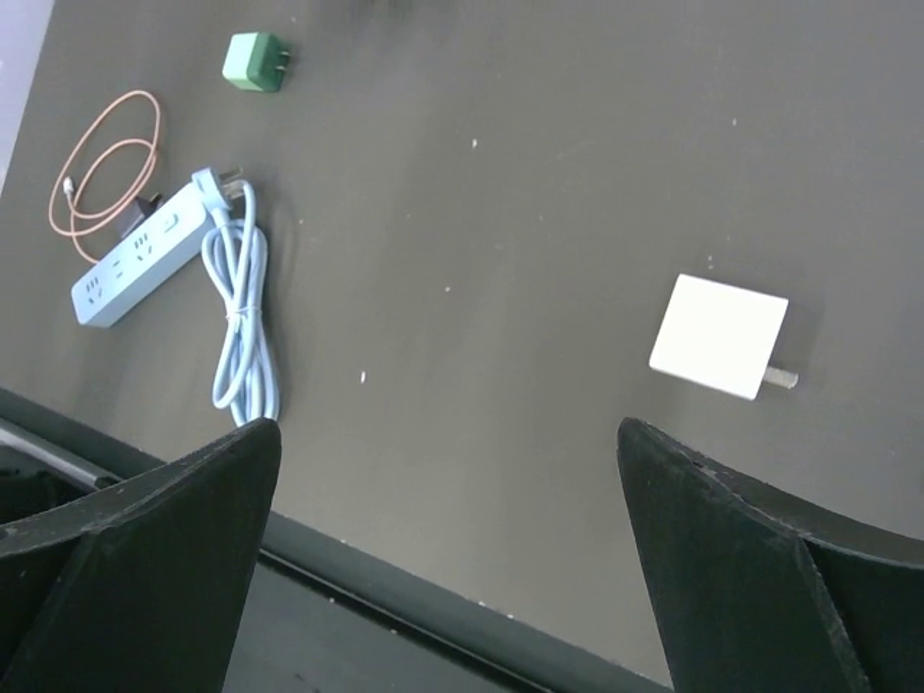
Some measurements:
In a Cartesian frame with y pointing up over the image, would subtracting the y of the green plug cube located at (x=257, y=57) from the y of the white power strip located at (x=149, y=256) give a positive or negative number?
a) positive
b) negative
b
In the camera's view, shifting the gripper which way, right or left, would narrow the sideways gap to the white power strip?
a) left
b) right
a
